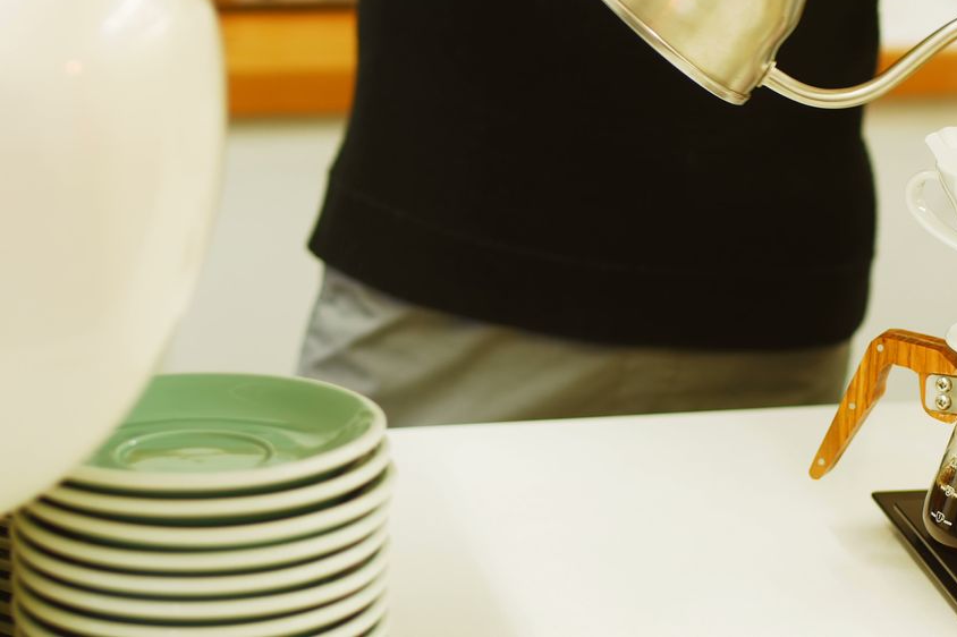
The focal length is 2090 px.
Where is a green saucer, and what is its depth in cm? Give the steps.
Position in the image: (233, 435)
Edges: (69, 477), (384, 418)
Apparent size = sqrt((384 - 69)^2 + (477 - 418)^2) = 320 px
Actual size ≈ 13.4 cm
Depth = focal length * actual size / apparent size = 2090 * 13.4 / 320 = 87.5 cm
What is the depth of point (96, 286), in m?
0.689
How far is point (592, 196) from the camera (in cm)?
138.7
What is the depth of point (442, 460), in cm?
113.9
